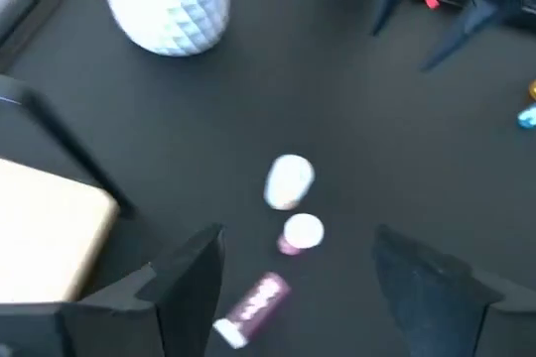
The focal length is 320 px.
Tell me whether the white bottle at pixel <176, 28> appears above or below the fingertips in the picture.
above
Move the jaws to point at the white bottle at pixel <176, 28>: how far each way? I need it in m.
left by 0.111 meters / up by 0.093 meters
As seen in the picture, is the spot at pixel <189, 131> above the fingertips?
yes
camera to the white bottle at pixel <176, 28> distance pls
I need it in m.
0.336 meters
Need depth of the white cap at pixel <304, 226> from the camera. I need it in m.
0.252 meters
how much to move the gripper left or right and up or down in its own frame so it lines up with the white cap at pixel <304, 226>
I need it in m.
right by 0.016 meters / down by 0.064 meters
